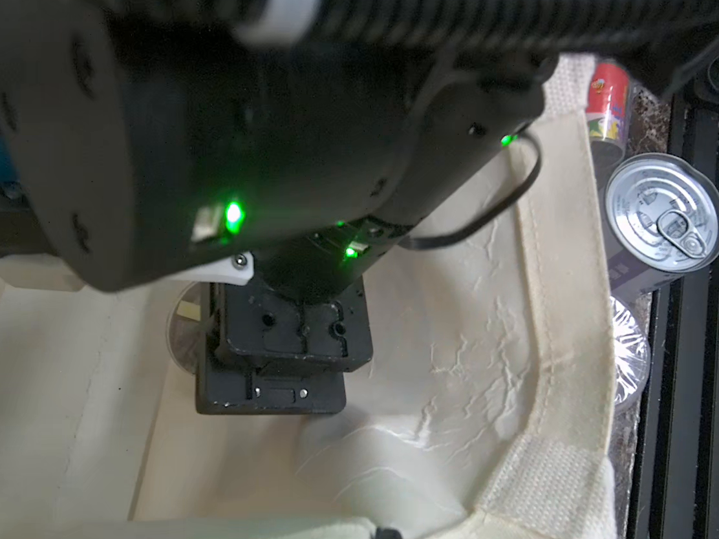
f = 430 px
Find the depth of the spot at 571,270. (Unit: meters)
0.165
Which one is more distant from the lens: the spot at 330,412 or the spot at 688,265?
spot at 688,265
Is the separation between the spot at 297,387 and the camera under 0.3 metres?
Yes
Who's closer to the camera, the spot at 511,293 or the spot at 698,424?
spot at 511,293
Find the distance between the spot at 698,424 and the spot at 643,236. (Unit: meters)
0.148
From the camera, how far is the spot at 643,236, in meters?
0.258
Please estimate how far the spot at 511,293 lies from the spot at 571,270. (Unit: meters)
0.024
